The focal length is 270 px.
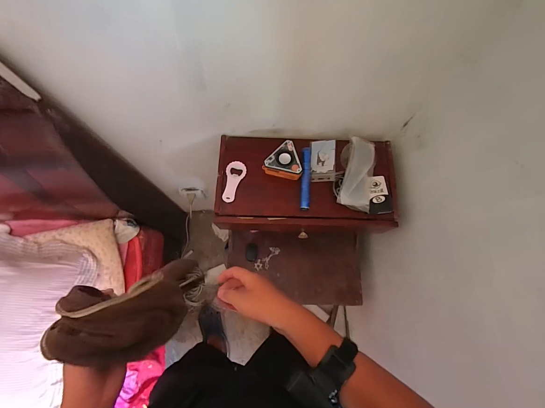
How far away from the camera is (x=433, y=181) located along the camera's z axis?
0.550m

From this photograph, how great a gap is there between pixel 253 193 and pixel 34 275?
651 mm

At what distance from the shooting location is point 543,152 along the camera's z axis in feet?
1.107

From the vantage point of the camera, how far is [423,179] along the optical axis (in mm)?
584

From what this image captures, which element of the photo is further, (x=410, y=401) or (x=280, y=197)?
(x=280, y=197)

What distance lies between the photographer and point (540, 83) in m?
0.340

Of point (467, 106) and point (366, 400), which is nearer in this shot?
point (366, 400)

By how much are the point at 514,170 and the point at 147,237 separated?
928mm

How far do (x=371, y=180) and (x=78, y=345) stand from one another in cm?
59.0

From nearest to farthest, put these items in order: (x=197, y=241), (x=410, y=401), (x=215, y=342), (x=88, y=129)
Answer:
(x=410, y=401)
(x=88, y=129)
(x=215, y=342)
(x=197, y=241)

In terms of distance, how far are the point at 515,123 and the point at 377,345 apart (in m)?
0.793

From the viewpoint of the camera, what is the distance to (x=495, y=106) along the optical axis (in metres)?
0.403

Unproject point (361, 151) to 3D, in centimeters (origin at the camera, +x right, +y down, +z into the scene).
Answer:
(20.4, -12.0, 61.0)

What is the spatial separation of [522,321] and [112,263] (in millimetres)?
949

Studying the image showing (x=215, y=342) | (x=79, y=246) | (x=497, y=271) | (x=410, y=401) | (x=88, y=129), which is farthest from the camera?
(x=215, y=342)

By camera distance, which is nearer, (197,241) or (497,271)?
(497,271)

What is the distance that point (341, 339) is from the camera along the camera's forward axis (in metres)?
0.353

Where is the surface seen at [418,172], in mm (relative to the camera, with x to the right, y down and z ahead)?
(330, -73, 603)

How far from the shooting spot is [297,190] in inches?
24.77

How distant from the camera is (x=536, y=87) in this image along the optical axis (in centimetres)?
34.5

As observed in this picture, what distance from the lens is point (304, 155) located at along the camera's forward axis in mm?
637

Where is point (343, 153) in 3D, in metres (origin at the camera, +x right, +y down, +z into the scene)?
(0.172, -0.121, 0.641)

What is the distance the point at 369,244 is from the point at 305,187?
0.396 meters
